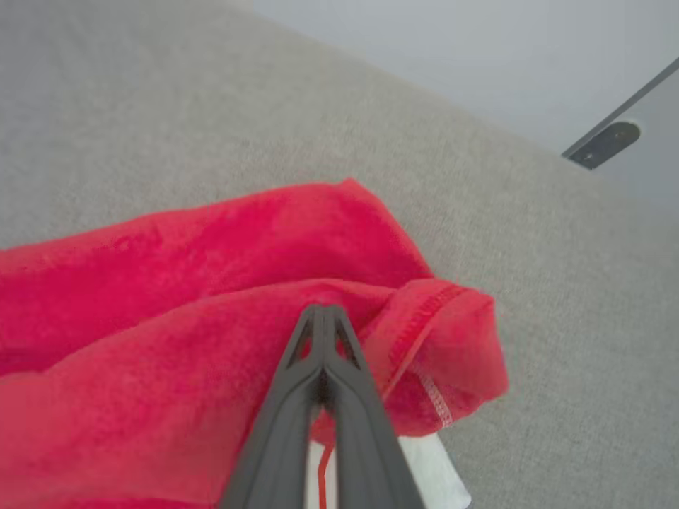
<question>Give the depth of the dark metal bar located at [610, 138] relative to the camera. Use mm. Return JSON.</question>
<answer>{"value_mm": 524}</answer>
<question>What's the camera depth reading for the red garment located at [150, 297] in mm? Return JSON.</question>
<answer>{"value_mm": 177}</answer>
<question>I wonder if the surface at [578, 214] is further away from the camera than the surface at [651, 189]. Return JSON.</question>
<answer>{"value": false}</answer>
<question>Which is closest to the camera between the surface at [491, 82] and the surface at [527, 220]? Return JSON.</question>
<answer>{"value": "surface at [527, 220]"}</answer>
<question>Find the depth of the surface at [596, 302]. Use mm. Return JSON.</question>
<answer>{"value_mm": 259}</answer>
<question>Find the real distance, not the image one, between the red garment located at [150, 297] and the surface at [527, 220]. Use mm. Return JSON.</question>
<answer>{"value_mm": 262}</answer>
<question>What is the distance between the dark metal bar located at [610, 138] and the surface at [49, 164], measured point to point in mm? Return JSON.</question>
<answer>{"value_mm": 675}</answer>
